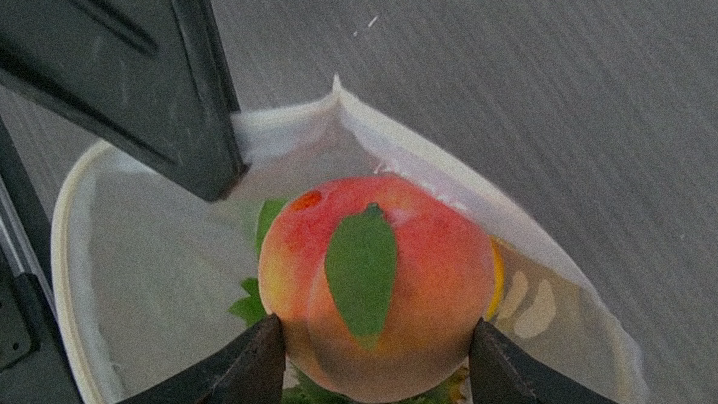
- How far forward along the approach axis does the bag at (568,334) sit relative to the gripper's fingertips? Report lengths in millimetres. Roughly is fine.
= 101
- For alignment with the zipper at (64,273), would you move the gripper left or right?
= left
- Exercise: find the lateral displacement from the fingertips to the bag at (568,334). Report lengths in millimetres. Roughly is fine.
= right by 130
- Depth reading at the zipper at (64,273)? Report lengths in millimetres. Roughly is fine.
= 124
